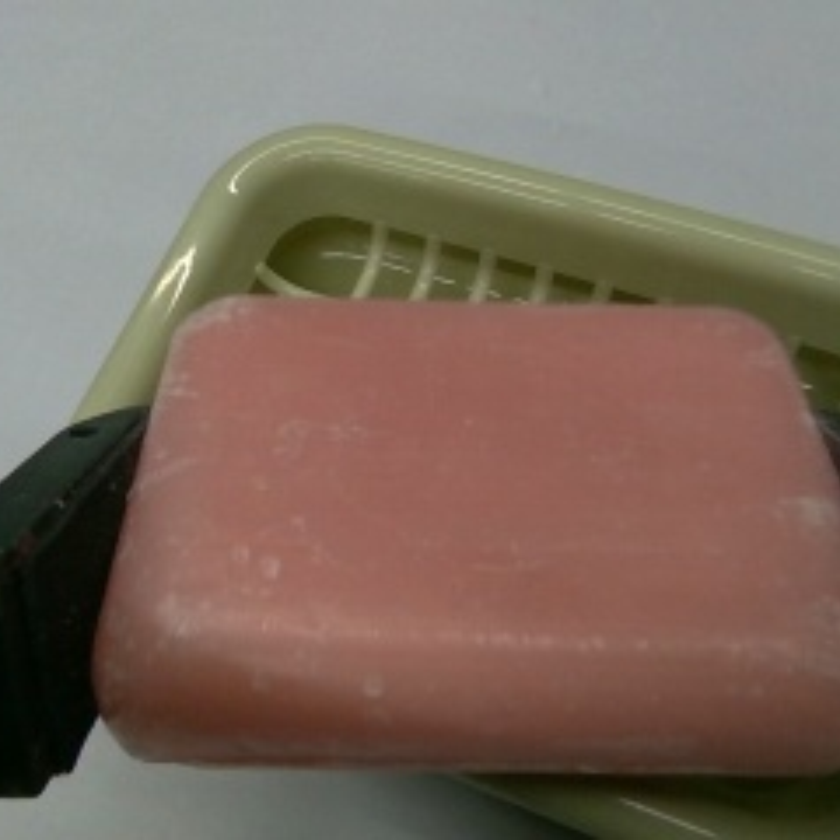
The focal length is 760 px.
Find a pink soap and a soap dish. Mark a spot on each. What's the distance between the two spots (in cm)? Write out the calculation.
Pink soap: pixel (495, 554), depth ≈ 6.8 cm
Soap dish: pixel (341, 215), depth ≈ 13.2 cm
Gap in the image plane ≈ 5.2 cm
Depth gap = 13.2 - 6.8 = 6.4 cm
Straight-line distance = √(gap in the image plane² + depth gap²) = √(5.2² + 6.4²) = 8.2 cm
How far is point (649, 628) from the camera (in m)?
0.065
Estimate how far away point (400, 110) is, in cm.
16.8
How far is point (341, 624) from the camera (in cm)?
6.5
